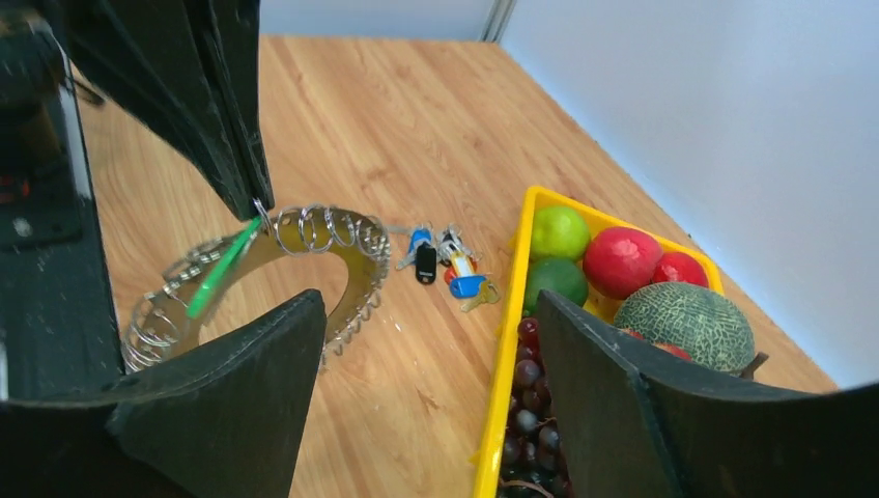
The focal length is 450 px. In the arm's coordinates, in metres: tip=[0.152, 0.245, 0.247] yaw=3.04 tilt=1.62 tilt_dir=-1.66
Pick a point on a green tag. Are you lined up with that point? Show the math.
Green tag: at (202, 296)
Going straight down, the gripper lands at: (328, 485)
Offset right in the image ≈ -0.077 m
Offset up in the image ≈ 0.019 m
Image right, in the arm's axes = (cos(yaw), sin(yaw)) = (cos(3.04), sin(3.04)) = (-0.995, 0.101)
Image up, in the arm's axes = (-sin(yaw), cos(yaw)) = (-0.101, -0.995)
Move = offset right * image right + offset up * image up = -0.077 * (-0.995, 0.101) + 0.019 * (-0.101, -0.995) = (0.075, -0.027) m
Target = tip + move = (0.152, 0.245) + (0.075, -0.027) = (0.227, 0.218) m
Distance to move = sqrt(0.075^2 + (-0.027)^2) = 0.080 m
Lined up (within 0.02 m)? 0.080 >= 0.02, so no
